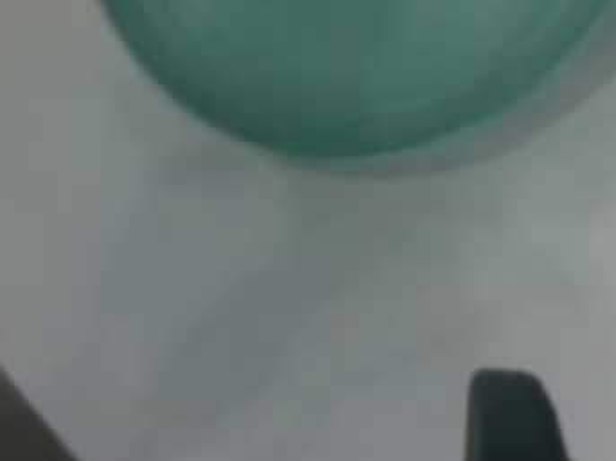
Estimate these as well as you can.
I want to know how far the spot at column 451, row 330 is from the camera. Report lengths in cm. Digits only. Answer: 36.2
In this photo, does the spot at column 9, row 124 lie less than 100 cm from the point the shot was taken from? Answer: yep
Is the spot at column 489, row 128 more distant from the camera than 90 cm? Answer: nope
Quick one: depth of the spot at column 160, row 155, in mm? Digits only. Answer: 410
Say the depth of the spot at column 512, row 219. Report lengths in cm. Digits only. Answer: 36.0
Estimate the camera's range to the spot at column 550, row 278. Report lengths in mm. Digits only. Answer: 353
